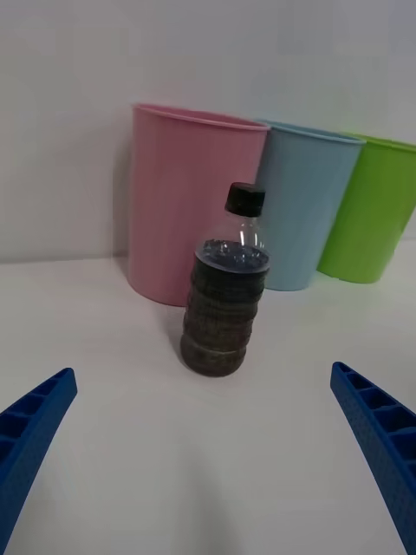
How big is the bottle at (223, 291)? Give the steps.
Real size ≈ 18.1 cm
Edges: (203, 373), (250, 186)
Size in the image = √((250 - 203)² + (373 - 186)²) = 193 px
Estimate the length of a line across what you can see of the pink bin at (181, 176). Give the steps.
Real size ≈ 26.6 cm
Edges: (173, 305), (201, 112)
Size in the image = √((201 - 173)² + (305 - 112)²) = 195 px
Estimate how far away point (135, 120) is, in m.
0.363
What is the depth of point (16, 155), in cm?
41.8
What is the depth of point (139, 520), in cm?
20.9
